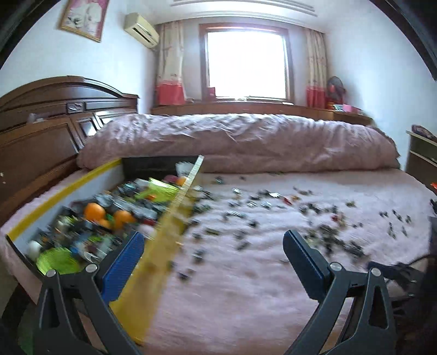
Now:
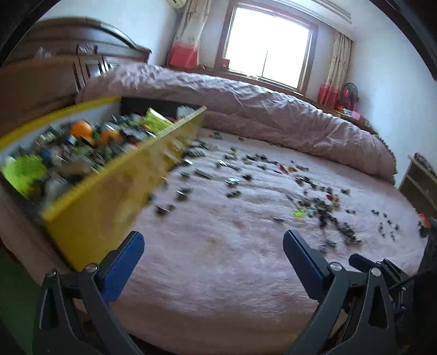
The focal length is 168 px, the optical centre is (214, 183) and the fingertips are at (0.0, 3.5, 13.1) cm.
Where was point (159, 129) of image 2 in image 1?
[165, 198]
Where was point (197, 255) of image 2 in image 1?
[219, 308]
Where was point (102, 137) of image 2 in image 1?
[116, 220]
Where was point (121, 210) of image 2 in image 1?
[151, 285]
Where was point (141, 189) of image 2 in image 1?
[163, 260]
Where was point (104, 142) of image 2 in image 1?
[119, 227]
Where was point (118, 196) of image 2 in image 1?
[147, 275]
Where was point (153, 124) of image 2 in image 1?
[158, 193]
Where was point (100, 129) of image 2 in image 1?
[111, 209]
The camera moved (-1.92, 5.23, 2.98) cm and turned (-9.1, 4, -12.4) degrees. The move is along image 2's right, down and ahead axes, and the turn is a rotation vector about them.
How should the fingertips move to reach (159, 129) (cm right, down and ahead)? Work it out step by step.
In image 1: (165, 198)
Lens distortion: too large to triangulate
Depth by eye ≈ 28.5 cm
Right of the camera ≈ -10.0 cm
Down from the camera ≈ -9.8 cm
From the fingertips = (right, down, depth) - fingertips = (-10.0, -9.8, 28.5) - (0.0, 3.5, 13.1) = (-10.0, -13.3, 15.4) cm
Between the fingers? no
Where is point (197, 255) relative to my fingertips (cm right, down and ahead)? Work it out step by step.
In image 1: (219, 308)
Lens distortion: too large to triangulate
Depth by eye ≈ 15.8 cm
Right of the camera ≈ -1.7 cm
Down from the camera ≈ 7.3 cm
From the fingertips = (right, down, depth) - fingertips = (-1.7, 7.3, 15.8) - (0.0, 3.5, 13.1) = (-1.7, 3.8, 2.7) cm
Between the fingers? no
